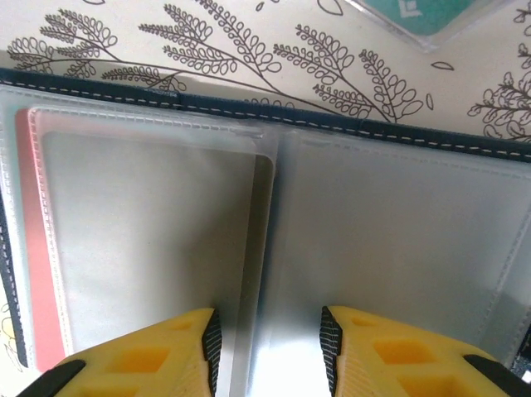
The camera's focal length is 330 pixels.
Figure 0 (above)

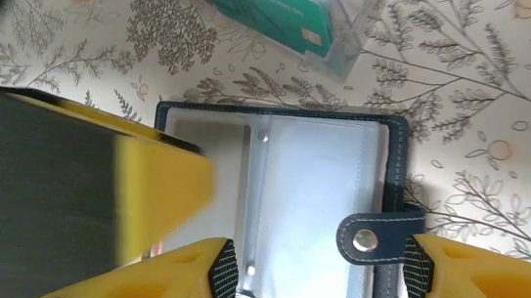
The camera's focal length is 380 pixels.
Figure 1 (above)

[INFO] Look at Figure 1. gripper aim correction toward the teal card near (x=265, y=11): 25 millimetres to the left, 35 millimetres up
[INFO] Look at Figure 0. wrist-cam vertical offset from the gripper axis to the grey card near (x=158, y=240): 26 millimetres up
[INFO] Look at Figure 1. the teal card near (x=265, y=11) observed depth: 189 millimetres
